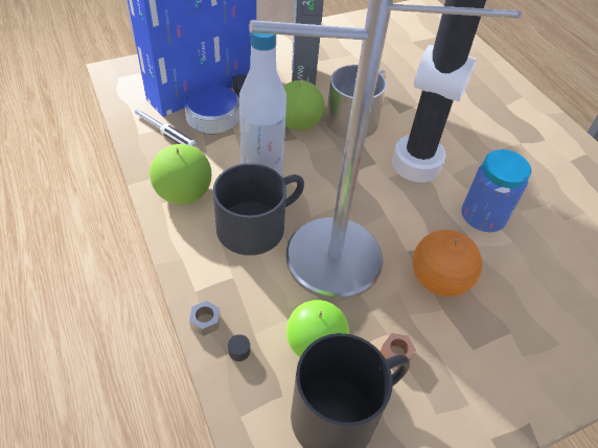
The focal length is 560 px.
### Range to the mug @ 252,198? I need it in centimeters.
75.8 centimetres.

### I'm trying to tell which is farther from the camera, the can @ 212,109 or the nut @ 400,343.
The can.

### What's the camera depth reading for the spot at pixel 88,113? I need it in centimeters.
221.3 centimetres.

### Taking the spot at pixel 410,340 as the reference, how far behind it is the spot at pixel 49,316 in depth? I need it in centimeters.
100.9 centimetres.

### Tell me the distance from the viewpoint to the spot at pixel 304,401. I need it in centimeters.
49.2 centimetres.

